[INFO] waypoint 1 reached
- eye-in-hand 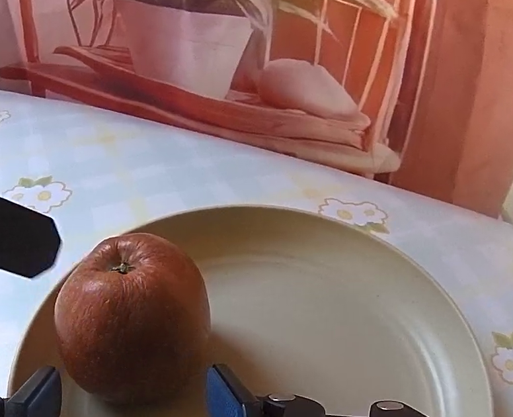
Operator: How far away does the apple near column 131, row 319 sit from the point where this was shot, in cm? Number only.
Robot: 16.1
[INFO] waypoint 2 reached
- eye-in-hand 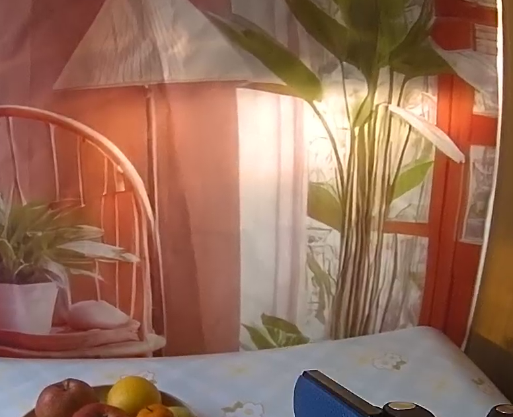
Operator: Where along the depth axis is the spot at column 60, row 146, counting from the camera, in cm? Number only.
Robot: 58.6
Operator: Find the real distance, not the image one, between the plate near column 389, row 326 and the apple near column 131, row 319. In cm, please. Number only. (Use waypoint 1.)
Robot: 12.6
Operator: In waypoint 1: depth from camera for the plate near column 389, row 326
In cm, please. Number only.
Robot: 22.6
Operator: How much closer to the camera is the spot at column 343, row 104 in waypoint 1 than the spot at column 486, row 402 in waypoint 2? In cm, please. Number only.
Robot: 7.1
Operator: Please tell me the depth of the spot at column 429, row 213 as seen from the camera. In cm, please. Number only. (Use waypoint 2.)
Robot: 69.1
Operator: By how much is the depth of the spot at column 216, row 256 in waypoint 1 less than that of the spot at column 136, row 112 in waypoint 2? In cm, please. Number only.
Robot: 34.0
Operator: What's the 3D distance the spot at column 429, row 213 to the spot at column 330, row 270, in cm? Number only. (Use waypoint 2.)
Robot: 16.9
